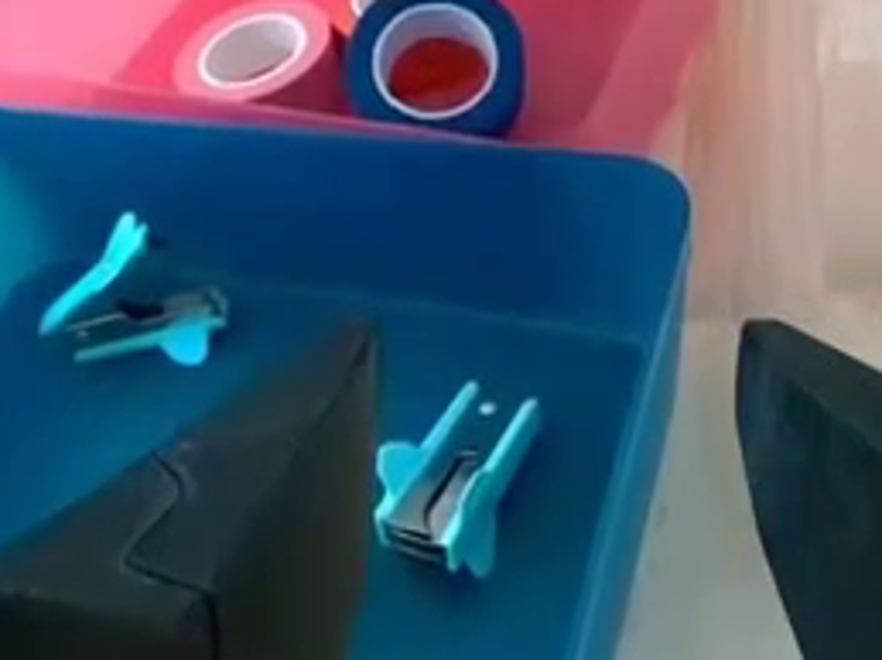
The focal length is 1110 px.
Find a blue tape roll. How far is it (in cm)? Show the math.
Location: (442, 8)
Edge pixels: (355, 41), (524, 65)
Size in the image = sqrt((524 - 355)**2 + (65 - 41)**2) = 171 px
Physical size ~ 5.8 cm
Distance = focal length * physical size / size in the image = 1110 * 5.8 / 171 = 37.6 cm
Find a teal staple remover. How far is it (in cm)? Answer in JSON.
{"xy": [442, 473], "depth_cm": 28.7}
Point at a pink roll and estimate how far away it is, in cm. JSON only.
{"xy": [230, 63], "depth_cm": 44.4}
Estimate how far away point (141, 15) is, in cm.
50.4
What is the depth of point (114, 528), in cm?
6.5
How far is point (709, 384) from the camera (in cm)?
31.0
